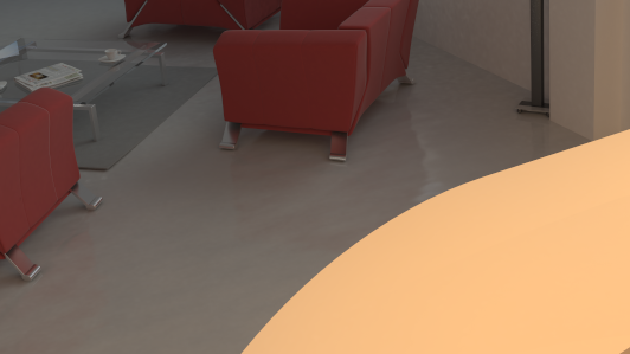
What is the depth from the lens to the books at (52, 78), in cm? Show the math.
Opposite edges: (21, 85), (78, 68)
Physical span across the view ≈ 38.5 cm
Apparent span = √((78 - 21)² + (85 - 68)²) = 59 px
Focal length ≈ 1050 px
Depth = focal length × physical span / apparent span = 1050 × 38.5 / 59 = 685.2 cm
